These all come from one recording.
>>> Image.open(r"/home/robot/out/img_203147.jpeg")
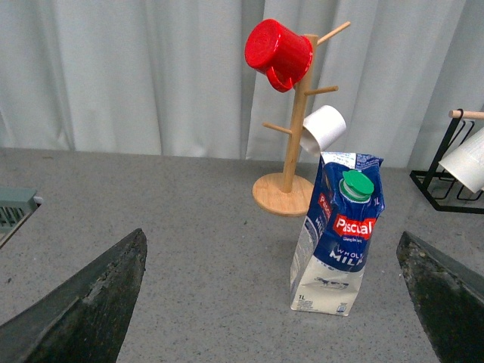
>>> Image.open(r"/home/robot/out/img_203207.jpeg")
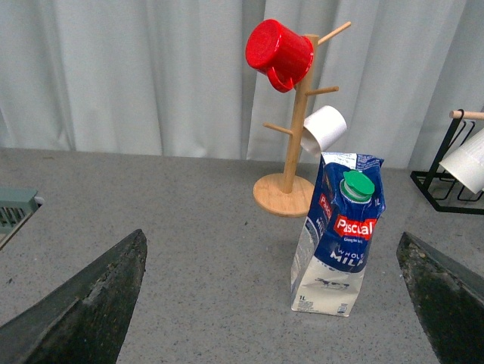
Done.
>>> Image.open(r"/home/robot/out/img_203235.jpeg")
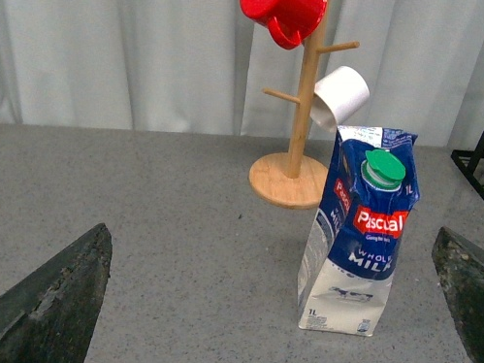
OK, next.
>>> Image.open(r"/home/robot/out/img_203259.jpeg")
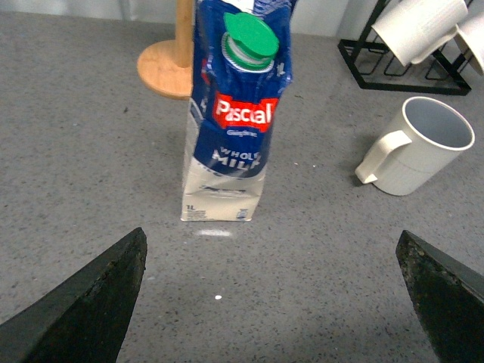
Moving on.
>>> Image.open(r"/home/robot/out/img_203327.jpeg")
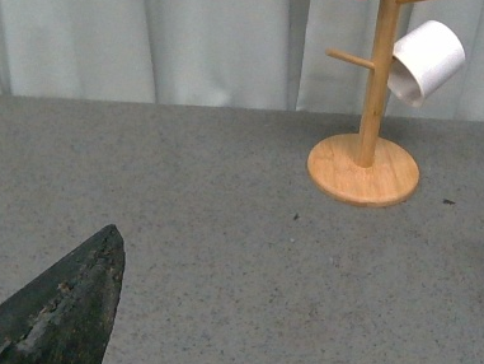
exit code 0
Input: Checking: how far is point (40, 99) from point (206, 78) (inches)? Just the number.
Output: 9.1
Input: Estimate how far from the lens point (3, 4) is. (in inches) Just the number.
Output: 25.6
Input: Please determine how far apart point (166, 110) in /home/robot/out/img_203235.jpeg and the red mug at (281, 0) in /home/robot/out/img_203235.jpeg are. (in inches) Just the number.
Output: 13.7
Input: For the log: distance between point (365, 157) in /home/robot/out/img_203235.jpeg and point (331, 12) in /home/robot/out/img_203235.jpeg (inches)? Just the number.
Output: 14.3
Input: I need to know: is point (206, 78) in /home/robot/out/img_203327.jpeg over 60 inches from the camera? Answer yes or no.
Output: no
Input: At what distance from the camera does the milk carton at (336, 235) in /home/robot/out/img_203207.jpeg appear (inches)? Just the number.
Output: 11.5
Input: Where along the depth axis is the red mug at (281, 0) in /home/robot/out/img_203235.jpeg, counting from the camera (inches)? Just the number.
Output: 15.0
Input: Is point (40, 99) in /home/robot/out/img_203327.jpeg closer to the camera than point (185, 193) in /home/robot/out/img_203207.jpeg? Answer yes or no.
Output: no
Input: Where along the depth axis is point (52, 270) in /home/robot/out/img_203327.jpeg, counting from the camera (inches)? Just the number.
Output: 3.4
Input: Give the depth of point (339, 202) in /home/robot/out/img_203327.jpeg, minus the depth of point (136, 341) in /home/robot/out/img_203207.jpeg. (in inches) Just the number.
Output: 7.8
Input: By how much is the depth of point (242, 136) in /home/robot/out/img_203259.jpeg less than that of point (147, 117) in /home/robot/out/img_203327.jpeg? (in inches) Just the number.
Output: 19.3
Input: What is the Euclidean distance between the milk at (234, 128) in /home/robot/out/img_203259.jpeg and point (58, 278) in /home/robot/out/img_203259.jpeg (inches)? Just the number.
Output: 8.0
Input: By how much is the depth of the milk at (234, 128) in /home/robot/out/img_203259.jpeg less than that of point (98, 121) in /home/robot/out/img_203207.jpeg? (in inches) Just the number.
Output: 18.8
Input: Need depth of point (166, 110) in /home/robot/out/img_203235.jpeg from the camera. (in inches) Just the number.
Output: 26.7
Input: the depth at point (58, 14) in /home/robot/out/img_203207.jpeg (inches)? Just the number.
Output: 21.4
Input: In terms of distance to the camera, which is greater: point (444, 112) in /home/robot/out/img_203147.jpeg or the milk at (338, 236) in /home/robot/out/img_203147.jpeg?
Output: point (444, 112) in /home/robot/out/img_203147.jpeg
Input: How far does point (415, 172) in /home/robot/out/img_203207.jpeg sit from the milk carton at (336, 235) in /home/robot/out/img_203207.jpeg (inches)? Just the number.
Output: 20.2
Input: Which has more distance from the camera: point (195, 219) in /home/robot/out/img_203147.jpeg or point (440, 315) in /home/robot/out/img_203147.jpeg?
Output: point (195, 219) in /home/robot/out/img_203147.jpeg
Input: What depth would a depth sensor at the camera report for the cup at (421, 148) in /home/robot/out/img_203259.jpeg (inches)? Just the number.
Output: 12.2
